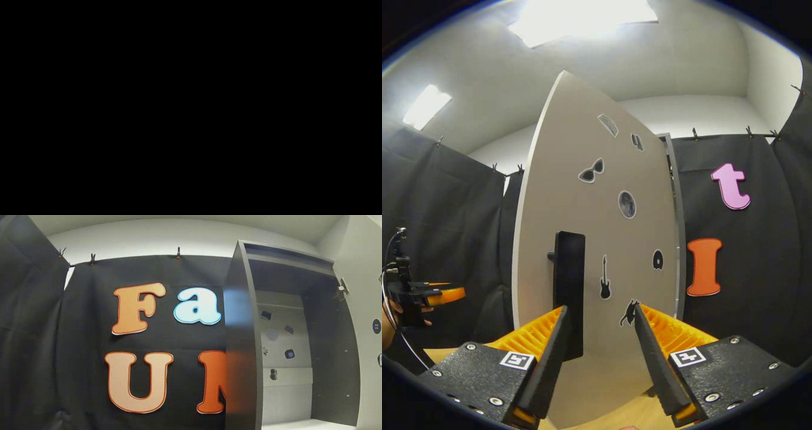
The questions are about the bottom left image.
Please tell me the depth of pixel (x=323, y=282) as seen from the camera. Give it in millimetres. 584 millimetres
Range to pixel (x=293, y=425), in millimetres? 484 millimetres
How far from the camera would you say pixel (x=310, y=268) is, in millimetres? 525 millimetres
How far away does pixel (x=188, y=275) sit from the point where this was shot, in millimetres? 988 millimetres
